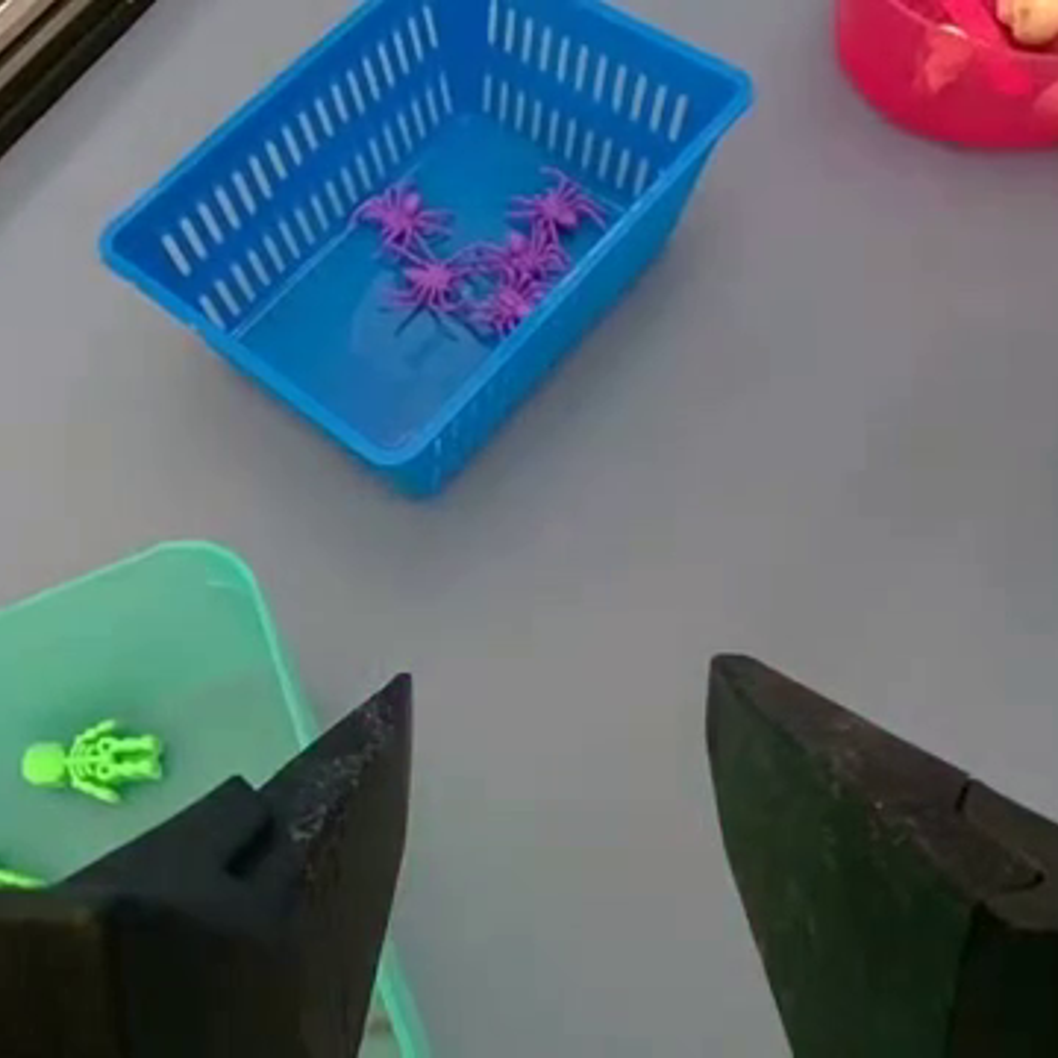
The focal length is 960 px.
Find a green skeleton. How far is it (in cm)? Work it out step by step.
Location: (104, 762)
Edge pixels: (32, 743), (164, 773)
Span in pixels = sqrt((164 - 32)^2 + (773 - 743)^2) = 135 px
Real span: about 3.6 cm
Depth = focal length * real span / span in pixels = 960 * 3.6 / 135 = 25.6 cm
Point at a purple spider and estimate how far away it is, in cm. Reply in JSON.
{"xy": [392, 210], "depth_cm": 31.3}
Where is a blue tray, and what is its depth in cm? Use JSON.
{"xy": [456, 92], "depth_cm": 32.2}
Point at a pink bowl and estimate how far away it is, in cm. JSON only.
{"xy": [980, 92], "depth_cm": 28.9}
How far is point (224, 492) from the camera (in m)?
0.287
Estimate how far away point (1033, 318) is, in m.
0.287
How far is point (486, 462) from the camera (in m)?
0.282
